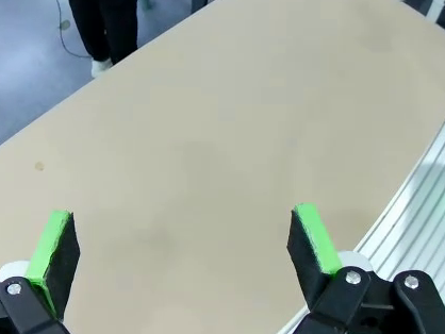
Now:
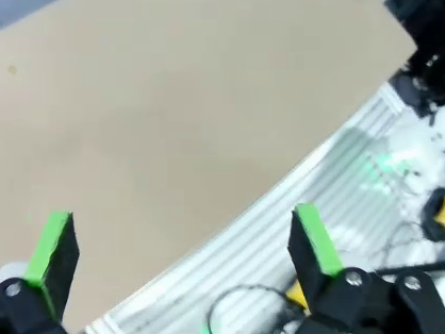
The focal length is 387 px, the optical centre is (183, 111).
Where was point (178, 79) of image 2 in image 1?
[220, 149]
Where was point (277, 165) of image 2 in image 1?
[351, 225]
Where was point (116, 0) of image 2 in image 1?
[142, 78]
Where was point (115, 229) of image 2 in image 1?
[167, 329]
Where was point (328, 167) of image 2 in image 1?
[413, 215]
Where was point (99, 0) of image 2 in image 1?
[124, 81]
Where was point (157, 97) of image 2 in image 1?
[199, 173]
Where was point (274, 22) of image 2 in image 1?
[318, 67]
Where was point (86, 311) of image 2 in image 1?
out of view
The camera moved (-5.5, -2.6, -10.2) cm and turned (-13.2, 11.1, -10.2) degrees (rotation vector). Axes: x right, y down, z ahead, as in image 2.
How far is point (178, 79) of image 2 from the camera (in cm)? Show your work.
Same point in image 1: (220, 149)
Lens distortion: small
With the camera's turn undone = (220, 149) rotated by (13.2, -11.1, 10.2) degrees = (146, 59)
Disparity in x = 146 − 178 = -32 px
Pixels from centre = 146 − 183 = -37 px
Depth = (focal length × move right − pixels from centre × move ahead) ÷ disparity = (387 × (-5.5) − (-37) × (-10.2)) ÷ (-32) = (-2128.5 − 377.4) ÷ (-32) = -2505.9 ÷ (-32) = 78.3 cm
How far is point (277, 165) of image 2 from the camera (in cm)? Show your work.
Same point in image 1: (351, 225)
Lens distortion: too large to triangulate
Depth ≈ 76.1 cm
